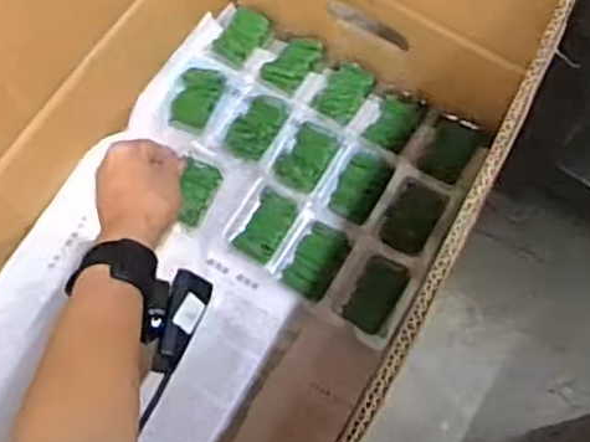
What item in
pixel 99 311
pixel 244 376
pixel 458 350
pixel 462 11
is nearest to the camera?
pixel 99 311

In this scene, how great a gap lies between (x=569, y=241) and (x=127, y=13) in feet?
2.54

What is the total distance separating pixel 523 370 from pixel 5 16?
0.88 meters

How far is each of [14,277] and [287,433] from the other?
0.27 metres

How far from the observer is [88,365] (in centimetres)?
42.5

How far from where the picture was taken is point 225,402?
0.64 m

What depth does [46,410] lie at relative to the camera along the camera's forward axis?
397 millimetres

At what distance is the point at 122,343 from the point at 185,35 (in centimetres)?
39.4

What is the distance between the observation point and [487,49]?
0.60 metres

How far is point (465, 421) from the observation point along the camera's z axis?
1.09 meters

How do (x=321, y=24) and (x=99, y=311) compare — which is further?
(x=321, y=24)

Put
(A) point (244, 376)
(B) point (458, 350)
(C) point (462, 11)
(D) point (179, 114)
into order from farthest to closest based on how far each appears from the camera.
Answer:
(B) point (458, 350) → (D) point (179, 114) → (A) point (244, 376) → (C) point (462, 11)

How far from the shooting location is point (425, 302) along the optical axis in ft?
1.25

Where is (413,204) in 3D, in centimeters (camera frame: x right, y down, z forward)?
(10.8, -1.5, 68.5)

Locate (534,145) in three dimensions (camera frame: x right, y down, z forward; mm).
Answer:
(365, -114, 1136)

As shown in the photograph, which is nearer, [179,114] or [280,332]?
[280,332]

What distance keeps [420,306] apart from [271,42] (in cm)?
47.1

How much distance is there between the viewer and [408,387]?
1087 millimetres

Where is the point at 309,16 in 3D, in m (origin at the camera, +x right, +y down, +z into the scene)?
(0.015, -0.197, 0.731)

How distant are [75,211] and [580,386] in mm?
797

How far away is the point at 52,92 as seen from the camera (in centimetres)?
62.2

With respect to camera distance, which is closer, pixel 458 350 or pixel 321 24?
pixel 321 24

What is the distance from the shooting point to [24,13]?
1.777 ft
